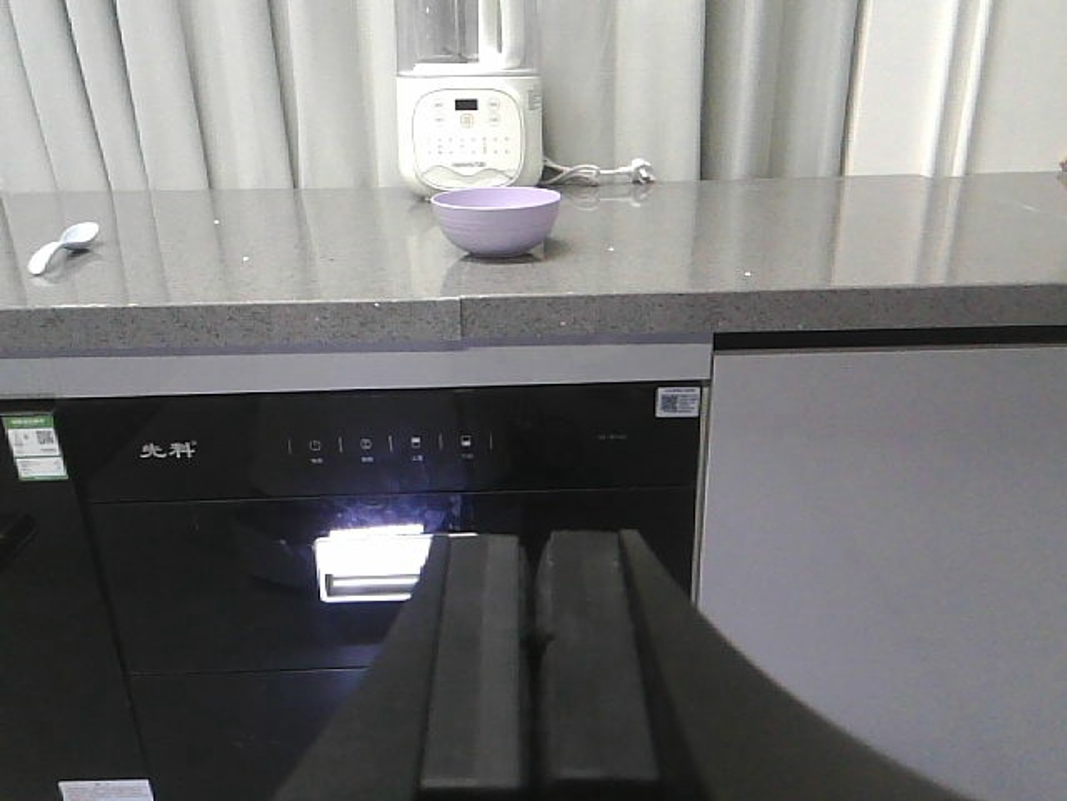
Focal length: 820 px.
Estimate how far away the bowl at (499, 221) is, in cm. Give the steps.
Real span ≈ 11.6 cm
Endpoints: (437, 221), (554, 221)
Apparent span = 554 - 437 = 117 px
Distance = focal length · real span / apparent span = 820 · 11.6 / 117 = 81.3 cm
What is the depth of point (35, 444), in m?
0.762
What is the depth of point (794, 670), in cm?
87.5
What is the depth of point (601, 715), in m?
0.078
